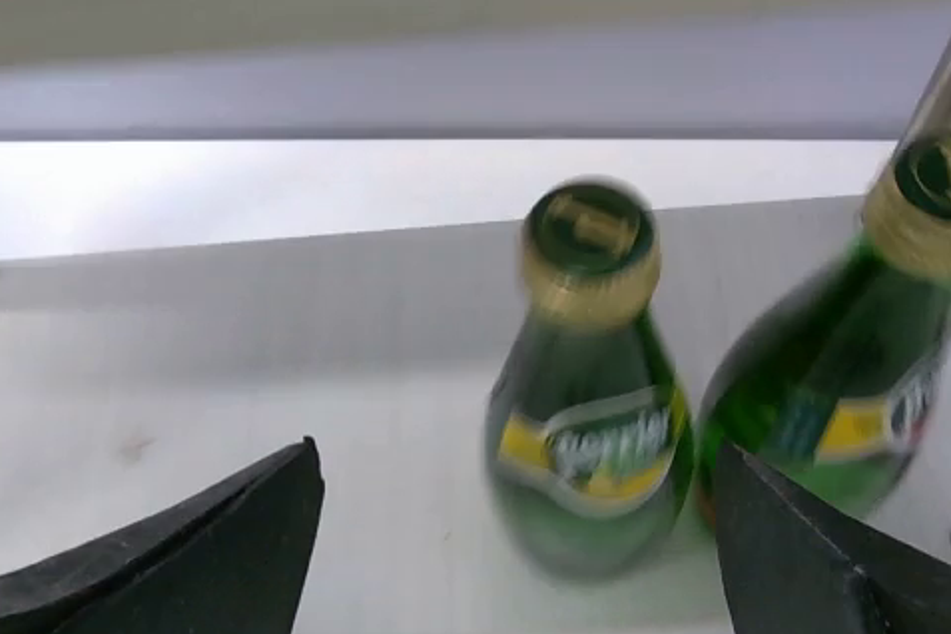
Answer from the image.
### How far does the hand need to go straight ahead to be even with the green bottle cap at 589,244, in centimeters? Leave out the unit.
3.3

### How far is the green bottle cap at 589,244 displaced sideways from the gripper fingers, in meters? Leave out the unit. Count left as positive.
-0.014

